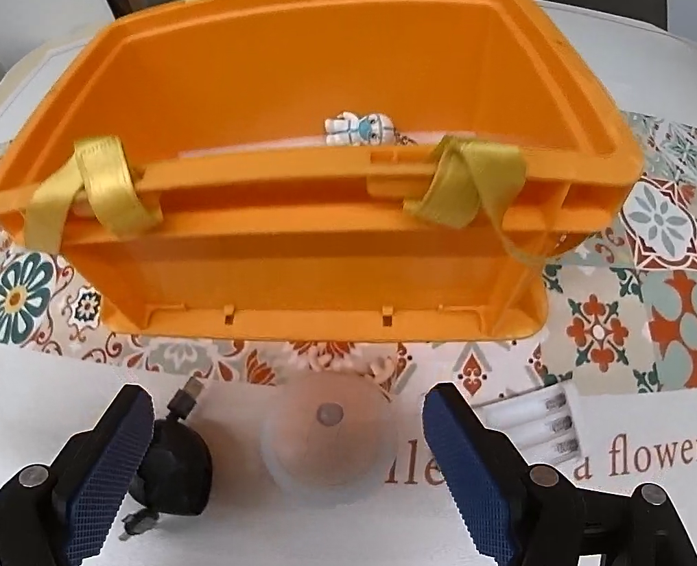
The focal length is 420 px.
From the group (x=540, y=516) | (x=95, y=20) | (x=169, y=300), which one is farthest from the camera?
(x=95, y=20)

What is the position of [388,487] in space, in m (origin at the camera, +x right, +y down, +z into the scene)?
(0.025, 0.111, 0.212)

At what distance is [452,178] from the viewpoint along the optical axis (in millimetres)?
122

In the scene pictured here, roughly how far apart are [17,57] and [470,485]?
87.91 inches

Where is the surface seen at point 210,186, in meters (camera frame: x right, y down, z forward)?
(-0.046, -0.033, 0.135)

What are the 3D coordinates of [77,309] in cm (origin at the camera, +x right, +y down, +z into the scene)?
(-20.8, 2.2, 28.0)

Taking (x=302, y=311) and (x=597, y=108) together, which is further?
(x=302, y=311)

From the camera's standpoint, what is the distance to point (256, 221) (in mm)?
157

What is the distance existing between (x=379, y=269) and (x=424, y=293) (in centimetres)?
3.5

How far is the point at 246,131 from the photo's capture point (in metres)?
0.323

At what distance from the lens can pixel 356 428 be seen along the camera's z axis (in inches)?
7.84

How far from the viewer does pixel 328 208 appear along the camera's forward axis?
156 mm

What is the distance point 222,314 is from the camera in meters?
0.251

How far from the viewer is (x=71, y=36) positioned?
1.222m

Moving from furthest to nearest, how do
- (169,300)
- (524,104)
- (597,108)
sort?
(169,300)
(524,104)
(597,108)

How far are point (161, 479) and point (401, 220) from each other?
0.179m

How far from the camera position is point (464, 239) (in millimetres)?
180

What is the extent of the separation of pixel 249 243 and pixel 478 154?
112 millimetres

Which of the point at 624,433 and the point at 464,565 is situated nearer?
the point at 464,565

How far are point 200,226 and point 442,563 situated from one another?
208 mm

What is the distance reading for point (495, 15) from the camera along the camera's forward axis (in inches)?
8.80

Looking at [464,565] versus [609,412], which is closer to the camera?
[464,565]

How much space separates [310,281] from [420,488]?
0.421 feet
